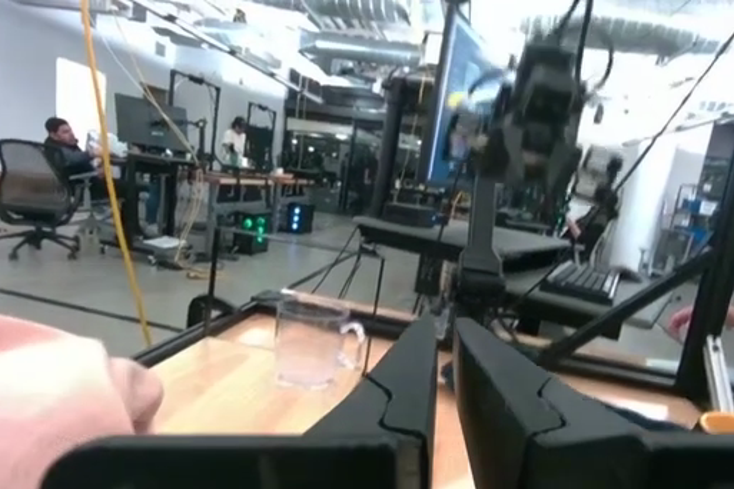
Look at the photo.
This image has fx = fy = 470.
Operator: Up or down, in the image from the gripper's camera, to point the fingers at the orange cup?
Robot: Down.
Operator: What's the approach distance from the fingertips to the orange cup?
Robot: ~0.234 m.
Operator: The orange cup on the left side of the tool?
Robot: No.
